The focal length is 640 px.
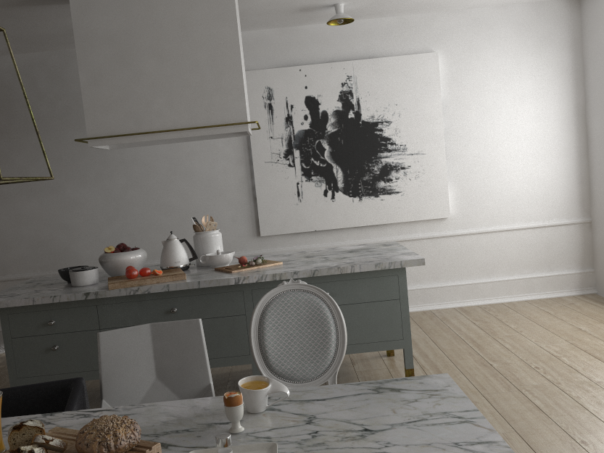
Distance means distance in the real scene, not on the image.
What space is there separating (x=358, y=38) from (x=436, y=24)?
2.07 feet

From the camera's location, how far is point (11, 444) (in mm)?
1490

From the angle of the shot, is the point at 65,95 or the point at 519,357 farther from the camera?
the point at 65,95

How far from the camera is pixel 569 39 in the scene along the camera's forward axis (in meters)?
5.20

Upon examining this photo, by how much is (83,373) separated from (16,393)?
1.28m

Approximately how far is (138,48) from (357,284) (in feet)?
5.78

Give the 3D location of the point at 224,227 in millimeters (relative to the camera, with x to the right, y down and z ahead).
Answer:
(-633, 12, 5228)

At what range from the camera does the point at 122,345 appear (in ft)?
7.36

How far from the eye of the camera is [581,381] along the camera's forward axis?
132 inches

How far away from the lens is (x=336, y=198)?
205 inches

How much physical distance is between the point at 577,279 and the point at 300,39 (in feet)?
9.80

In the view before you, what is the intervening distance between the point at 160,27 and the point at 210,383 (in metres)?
2.13

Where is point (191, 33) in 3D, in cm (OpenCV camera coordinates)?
(-61, -106, 355)

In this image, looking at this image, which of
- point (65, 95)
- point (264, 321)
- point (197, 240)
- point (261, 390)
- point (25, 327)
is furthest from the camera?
point (65, 95)

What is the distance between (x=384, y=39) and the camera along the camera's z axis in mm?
5153

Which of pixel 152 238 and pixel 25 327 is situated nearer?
pixel 25 327

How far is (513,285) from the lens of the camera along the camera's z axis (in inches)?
210

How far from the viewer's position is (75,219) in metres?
5.18

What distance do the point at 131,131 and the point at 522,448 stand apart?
2532 mm

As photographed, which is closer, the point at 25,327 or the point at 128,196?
the point at 25,327

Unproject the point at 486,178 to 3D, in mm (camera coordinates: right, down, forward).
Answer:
(1495, -388, 5270)

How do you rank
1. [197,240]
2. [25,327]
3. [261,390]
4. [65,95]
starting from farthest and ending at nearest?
[65,95], [197,240], [25,327], [261,390]

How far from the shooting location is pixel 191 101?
3578 millimetres
